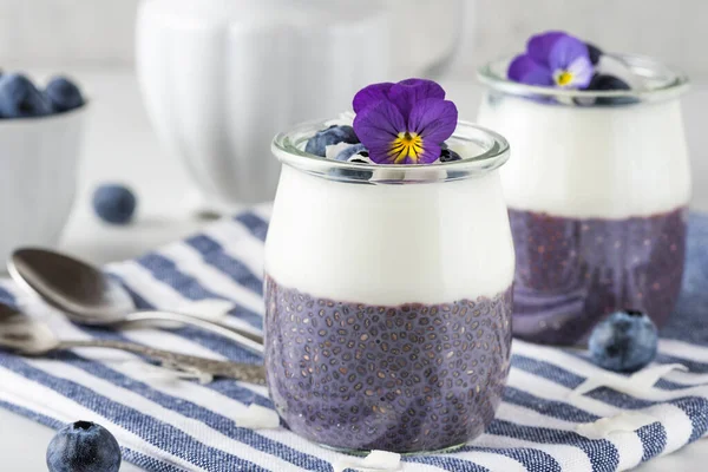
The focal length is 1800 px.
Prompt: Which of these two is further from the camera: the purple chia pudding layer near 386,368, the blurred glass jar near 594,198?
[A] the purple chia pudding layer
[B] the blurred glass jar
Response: B

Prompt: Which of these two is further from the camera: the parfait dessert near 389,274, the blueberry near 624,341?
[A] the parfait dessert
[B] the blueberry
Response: B

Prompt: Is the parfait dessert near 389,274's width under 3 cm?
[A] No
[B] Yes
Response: A

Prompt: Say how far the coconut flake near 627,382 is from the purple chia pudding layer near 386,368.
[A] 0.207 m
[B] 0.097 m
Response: B

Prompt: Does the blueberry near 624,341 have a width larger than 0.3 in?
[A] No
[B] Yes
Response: B

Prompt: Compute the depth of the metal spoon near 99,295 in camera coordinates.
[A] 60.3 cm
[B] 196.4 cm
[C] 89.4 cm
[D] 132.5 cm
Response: A

